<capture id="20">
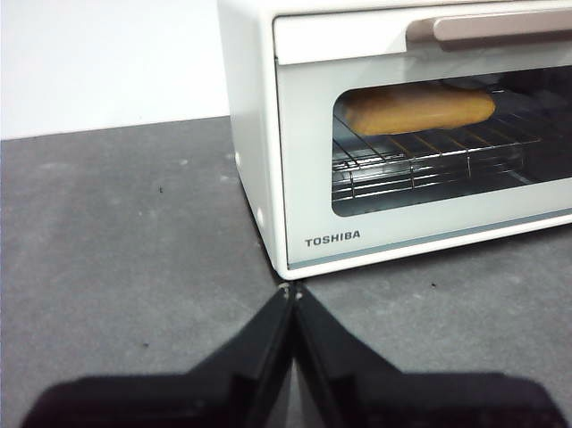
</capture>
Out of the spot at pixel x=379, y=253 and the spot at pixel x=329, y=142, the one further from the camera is the spot at pixel x=379, y=253.
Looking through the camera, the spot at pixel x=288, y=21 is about 20.4cm away.
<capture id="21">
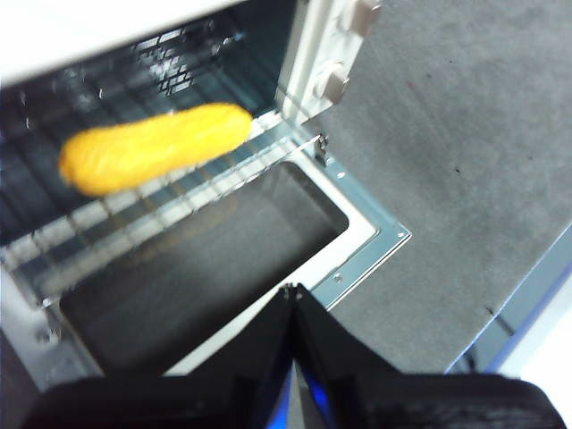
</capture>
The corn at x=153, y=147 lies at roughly 28.1cm from the camera.
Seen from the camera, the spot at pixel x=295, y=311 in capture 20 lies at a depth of 10.8cm.
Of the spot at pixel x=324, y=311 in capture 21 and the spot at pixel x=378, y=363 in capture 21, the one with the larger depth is the spot at pixel x=324, y=311 in capture 21.
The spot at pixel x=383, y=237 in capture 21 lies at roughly 35.6cm from the camera.
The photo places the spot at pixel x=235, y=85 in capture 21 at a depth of 41.0cm.
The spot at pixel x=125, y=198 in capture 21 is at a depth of 31.0cm.
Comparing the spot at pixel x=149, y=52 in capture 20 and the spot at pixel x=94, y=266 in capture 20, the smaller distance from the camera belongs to the spot at pixel x=94, y=266 in capture 20.
